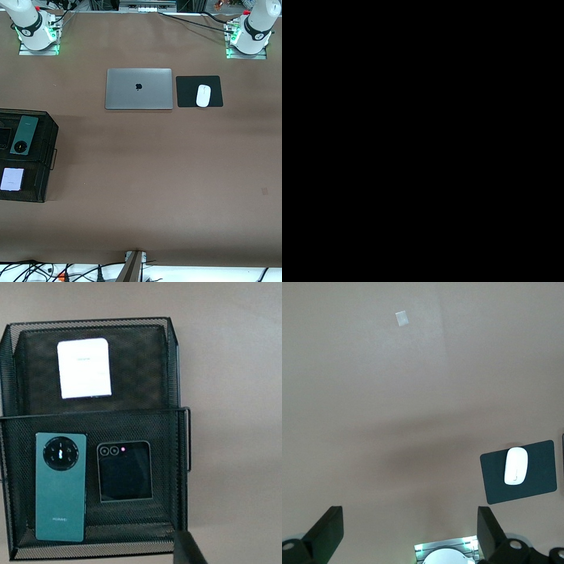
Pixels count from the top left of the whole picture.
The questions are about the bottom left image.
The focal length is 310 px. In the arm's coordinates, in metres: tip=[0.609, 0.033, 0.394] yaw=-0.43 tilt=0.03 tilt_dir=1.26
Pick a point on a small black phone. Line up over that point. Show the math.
Small black phone: at (124, 470)
Going straight down, the gripper lands at: (96, 451)
Error right in the image ~ 0.038 m
Error up in the image ~ -0.026 m
Image right, in the arm's axes = (cos(yaw), sin(yaw)) = (cos(-0.43), sin(-0.43)) = (0.909, -0.417)
Image up, in the arm's axes = (-sin(yaw), cos(yaw)) = (0.417, 0.909)
Move = error right * image right + error up * image up = 0.038 * (0.909, -0.417) + (-0.026) * (0.417, 0.909) = (0.024, -0.039) m
Goal = tip + move = (0.609, 0.033) + (0.024, -0.039) = (0.633, -0.006) m
Length of the move = sqrt(0.024**2 + (-0.039)**2) = 0.046 m
Lined up before the move (within 0.02 m)? 0.046 >= 0.02, so no
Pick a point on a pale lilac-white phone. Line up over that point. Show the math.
Pale lilac-white phone: at (84, 368)
Going straight down, the gripper lands at: (96, 451)
Error right in the image ~ -0.021 m
Error up in the image ~ 0.122 m
Image right, in the arm's axes = (cos(yaw), sin(yaw)) = (cos(-0.43), sin(-0.43)) = (0.909, -0.417)
Image up, in the arm's axes = (-sin(yaw), cos(yaw)) = (0.417, 0.909)
Move = error right * image right + error up * image up = -0.021 * (0.909, -0.417) + 0.122 * (0.417, 0.909) = (0.032, 0.120) m
Goal = tip + move = (0.609, 0.033) + (0.032, 0.120) = (0.641, 0.153) m
Length of the move = sqrt(0.032**2 + 0.120**2) = 0.124 m
Lined up before the move (within 0.02 m)? 0.124 >= 0.02, so no
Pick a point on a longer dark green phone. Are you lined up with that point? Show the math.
Longer dark green phone: at (62, 486)
Going straight down, the gripper lands at: (96, 451)
Error right in the image ~ -0.048 m
Error up in the image ~ -0.048 m
Image right, in the arm's axes = (cos(yaw), sin(yaw)) = (cos(-0.43), sin(-0.43)) = (0.909, -0.417)
Image up, in the arm's axes = (-sin(yaw), cos(yaw)) = (0.417, 0.909)
Move = error right * image right + error up * image up = -0.048 * (0.909, -0.417) + (-0.048) * (0.417, 0.909) = (-0.064, -0.024) m
Goal = tip + move = (0.609, 0.033) + (-0.064, -0.024) = (0.545, 0.009) m
Length of the move = sqrt((-0.064)**2 + (-0.024)**2) = 0.068 m
Lined up (within 0.02 m)? 0.068 >= 0.02, so no
